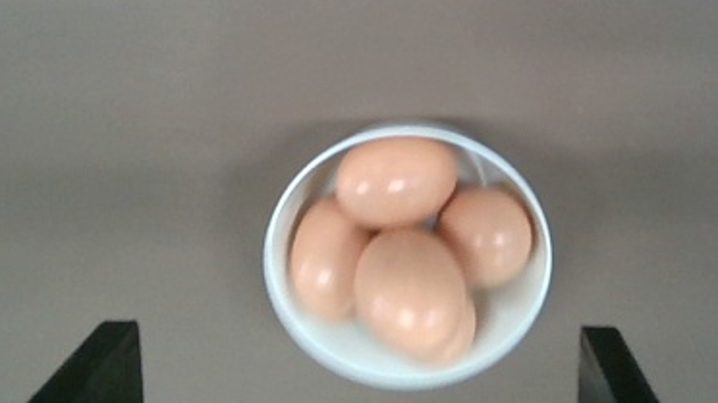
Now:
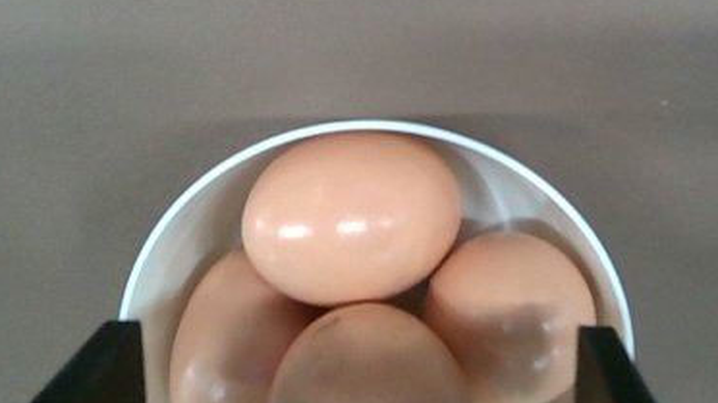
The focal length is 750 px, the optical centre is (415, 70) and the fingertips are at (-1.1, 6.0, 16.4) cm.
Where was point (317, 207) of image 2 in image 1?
[377, 176]
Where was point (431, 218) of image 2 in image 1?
[440, 180]
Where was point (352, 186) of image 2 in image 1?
[395, 164]
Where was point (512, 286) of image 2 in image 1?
[486, 219]
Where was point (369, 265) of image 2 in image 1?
[405, 207]
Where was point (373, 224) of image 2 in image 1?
[407, 185]
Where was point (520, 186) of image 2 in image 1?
[493, 166]
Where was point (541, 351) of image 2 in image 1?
[500, 255]
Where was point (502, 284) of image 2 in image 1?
[480, 218]
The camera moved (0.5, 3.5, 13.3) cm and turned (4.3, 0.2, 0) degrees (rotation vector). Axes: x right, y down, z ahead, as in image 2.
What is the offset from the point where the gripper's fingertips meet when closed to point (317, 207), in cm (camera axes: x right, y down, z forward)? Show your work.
Match in image 1: (377, 176)
Lens distortion: small
Corrected for the turn = (377, 176) rotated by (-4.3, -0.2, 0) degrees = (374, 234)
Shift in x = 374 - 317 = 57 px
Pixels from centre = 374 - 415 = -41 px
Depth = (focal length * move right - pixels from centre * move ahead) / shift = (750 * 0.5 - (-41) * 13.3) / 57 = (375 - (-545.3)) / 57 = 920.3 / 57 = 16.1 cm
Right of the camera = (x - centre x) * depth / focal length = (317 - 415) * 16.1 / 750 = -2.1 cm
Down from the camera = (y - centre y) * depth / focal length = (207 - 70) * 16.1 / 750 = 2.9 cm
Offset = (right, down, depth) - fingertips = (-2.1, 2.9, 16.1) - (-1.1, 6.0, 16.4) = (-1.0, -3.1, -0.3) cm
Between the fingers? no
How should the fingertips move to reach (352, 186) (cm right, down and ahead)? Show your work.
Match in image 1: (395, 164)
Lens distortion: small
Corrected for the turn = (395, 164) rotated by (-4.3, -0.2, 0) degrees = (392, 222)
Shift in x = 392 - 352 = 40 px
Pixels from centre = 392 - 415 = -23 px
Depth = (focal length * move right - pixels from centre * move ahead) / shift = (750 * 0.5 - (-23) * 13.3) / 40 = (375 - (-305.9)) / 40 = 680.9 / 40 = 17.0 cm
Right of the camera = (x - centre x) * depth / focal length = (352 - 415) * 17.0 / 750 = -1.4 cm
Down from the camera = (y - centre y) * depth / focal length = (186 - 70) * 17.0 / 750 = 2.6 cm
Offset = (right, down, depth) - fingertips = (-1.4, 2.6, 17.0) - (-1.1, 6.0, 16.4) = (-0.3, -3.4, 0.6) cm
Between the fingers? no
